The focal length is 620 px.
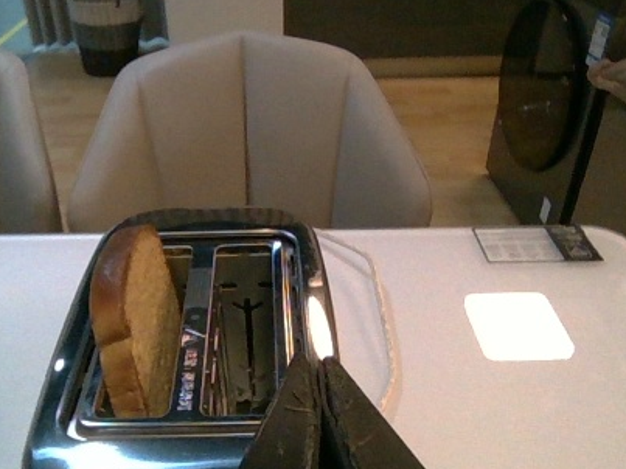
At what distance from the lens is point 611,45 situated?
168.6 cm

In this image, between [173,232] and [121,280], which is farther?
[173,232]

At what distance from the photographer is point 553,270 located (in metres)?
0.724

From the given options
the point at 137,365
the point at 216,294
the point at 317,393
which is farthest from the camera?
the point at 216,294

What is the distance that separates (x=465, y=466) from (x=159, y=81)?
0.633 meters

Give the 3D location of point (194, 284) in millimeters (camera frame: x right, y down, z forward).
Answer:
(-74, 31, 380)

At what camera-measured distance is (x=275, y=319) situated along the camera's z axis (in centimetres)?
35.3

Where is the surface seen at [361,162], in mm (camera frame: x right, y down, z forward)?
(67, -103, 891)

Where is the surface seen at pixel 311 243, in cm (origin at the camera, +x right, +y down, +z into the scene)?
(-0.2, 0.6, 41.6)

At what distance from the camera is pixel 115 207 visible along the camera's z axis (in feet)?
2.711

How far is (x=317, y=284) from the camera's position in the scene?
1.247 ft

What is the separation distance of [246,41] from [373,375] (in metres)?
0.545

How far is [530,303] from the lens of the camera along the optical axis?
674 millimetres

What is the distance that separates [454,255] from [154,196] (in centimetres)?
42.2

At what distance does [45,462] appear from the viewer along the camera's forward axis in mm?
266

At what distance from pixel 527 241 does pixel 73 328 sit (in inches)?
22.96

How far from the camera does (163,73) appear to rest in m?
0.858

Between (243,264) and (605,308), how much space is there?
0.440 m

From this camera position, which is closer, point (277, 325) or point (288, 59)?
point (277, 325)

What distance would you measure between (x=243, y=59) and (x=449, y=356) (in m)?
0.524

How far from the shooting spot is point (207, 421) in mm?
285

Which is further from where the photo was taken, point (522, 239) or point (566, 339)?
point (522, 239)

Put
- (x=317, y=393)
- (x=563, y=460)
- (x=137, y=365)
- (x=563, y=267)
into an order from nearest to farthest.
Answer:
(x=317, y=393) < (x=137, y=365) < (x=563, y=460) < (x=563, y=267)
